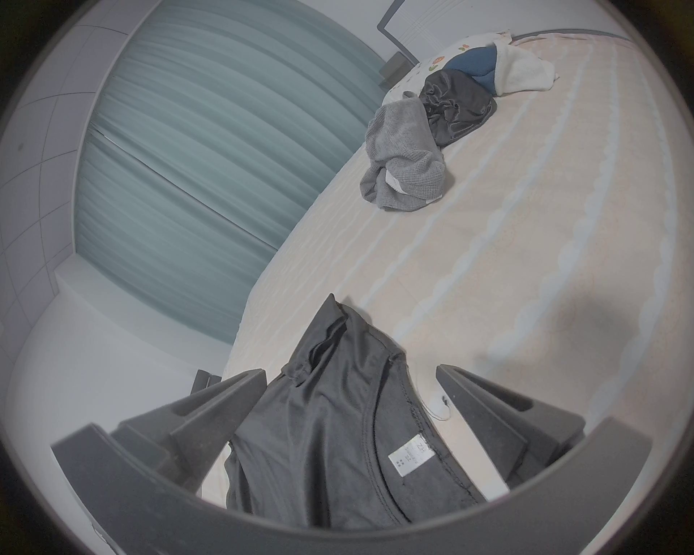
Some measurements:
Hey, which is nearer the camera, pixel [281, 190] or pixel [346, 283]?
Pixel [346, 283]

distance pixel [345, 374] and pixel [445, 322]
Approx. 12 centimetres

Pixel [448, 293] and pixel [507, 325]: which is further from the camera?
Pixel [448, 293]

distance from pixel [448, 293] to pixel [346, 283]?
Approx. 17 centimetres

